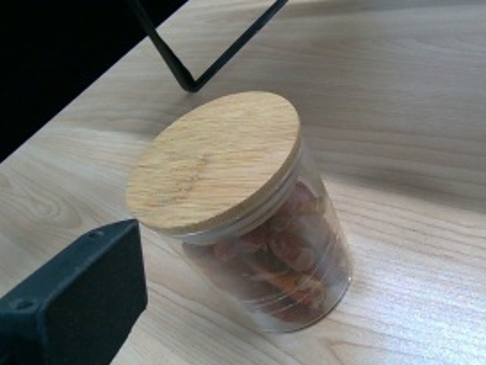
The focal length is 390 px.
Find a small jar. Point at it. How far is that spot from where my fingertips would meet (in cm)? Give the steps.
Where the fingertips would meet: at (314, 236), depth ~ 11.2 cm
Small jar: at (228, 191), depth ~ 9.6 cm
Ahead = object depth - fingertip depth = 9.6 - 11.2 = -1.6 cm
Right of the fingertips ~ -2.3 cm
Down from the fingertips ~ -1.2 cm
Straight-line distance = sqrt(ahead**2 + right**2 + down**2) = sqrt((-1.6)**2 + (-2.3)**2 + (-1.2)**2) = 3.0 cm
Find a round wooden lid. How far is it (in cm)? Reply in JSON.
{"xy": [214, 164], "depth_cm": 10.5}
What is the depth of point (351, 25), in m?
0.28
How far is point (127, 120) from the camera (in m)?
0.32
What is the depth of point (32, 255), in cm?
24.0
